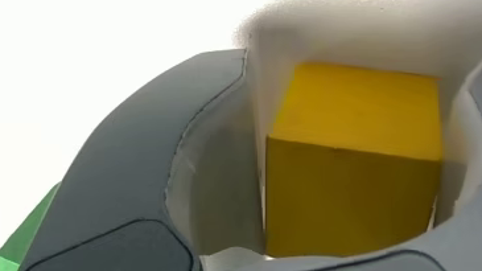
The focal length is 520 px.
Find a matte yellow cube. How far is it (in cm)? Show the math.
Pixel: (354, 157)
Edge pixels: (266, 159), (441, 159)
Span in the image = 441 - 266 = 175 px
Actual span ≈ 3.9 cm
Depth = focal length × actual span / span in the image = 520 × 3.9 / 175 = 11.6 cm
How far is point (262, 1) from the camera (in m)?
0.146
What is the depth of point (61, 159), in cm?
20.1
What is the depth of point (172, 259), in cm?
7.0
